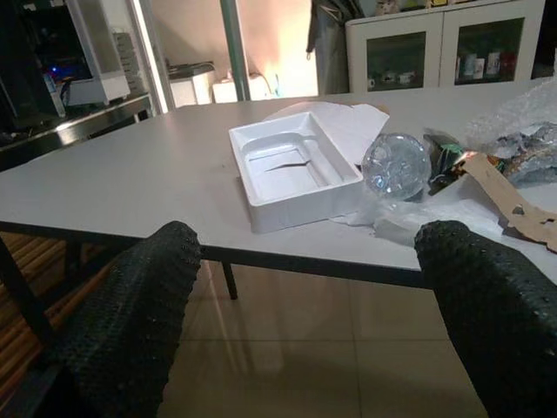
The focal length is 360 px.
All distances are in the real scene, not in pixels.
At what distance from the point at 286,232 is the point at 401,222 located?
0.288 ft

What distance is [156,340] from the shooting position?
70mm

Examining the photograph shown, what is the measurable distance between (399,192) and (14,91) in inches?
40.86

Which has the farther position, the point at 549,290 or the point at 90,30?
the point at 90,30

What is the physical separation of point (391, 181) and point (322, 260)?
9.1 cm

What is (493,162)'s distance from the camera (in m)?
0.290

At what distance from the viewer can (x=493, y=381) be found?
6.8 cm

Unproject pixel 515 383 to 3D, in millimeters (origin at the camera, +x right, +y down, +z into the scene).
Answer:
(42, 32, 62)

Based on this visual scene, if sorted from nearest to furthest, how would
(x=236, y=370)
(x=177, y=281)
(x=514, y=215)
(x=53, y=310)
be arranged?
1. (x=177, y=281)
2. (x=514, y=215)
3. (x=53, y=310)
4. (x=236, y=370)

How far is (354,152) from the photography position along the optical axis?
397 millimetres

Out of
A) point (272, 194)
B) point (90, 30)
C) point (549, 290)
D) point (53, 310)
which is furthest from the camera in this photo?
point (90, 30)

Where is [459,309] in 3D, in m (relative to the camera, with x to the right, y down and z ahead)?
(0.042, 0.024, 0.080)

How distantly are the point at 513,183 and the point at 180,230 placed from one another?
0.993 ft

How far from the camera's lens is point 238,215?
12.59 inches

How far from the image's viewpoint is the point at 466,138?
12.77 inches

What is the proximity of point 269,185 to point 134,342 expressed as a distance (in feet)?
0.927

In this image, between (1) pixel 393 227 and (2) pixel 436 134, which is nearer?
(1) pixel 393 227

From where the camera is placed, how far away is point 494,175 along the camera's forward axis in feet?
0.858

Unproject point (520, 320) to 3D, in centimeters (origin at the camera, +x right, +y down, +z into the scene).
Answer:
(4.3, 2.0, 6.1)

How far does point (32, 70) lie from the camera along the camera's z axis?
957 mm

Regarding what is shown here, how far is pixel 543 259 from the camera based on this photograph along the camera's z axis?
212 mm

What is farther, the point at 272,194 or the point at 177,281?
the point at 272,194

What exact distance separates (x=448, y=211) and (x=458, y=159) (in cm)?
6.1
